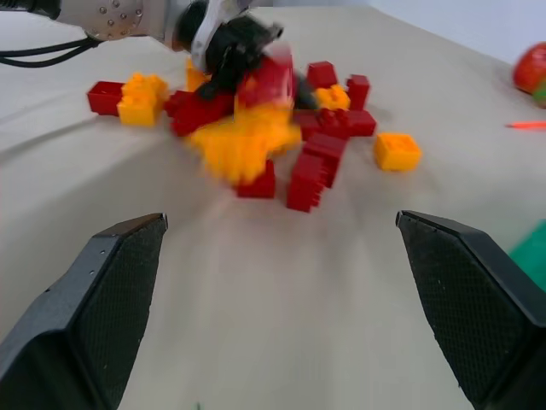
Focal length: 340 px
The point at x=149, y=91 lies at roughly 29.9cm from the camera.
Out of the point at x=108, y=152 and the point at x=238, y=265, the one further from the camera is the point at x=108, y=152.
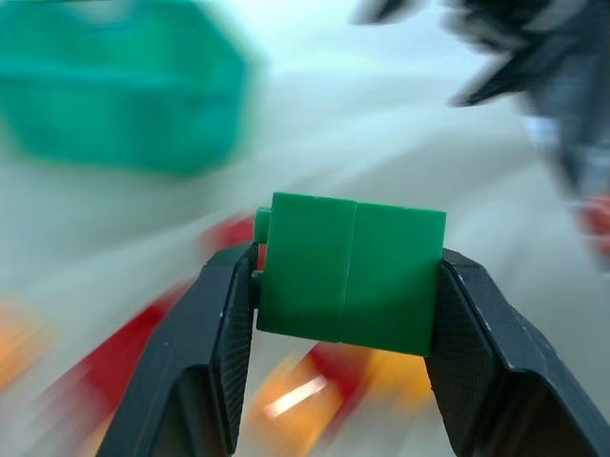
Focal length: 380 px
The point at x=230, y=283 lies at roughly 7.6cm from the camera.
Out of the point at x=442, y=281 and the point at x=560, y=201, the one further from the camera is the point at x=560, y=201.
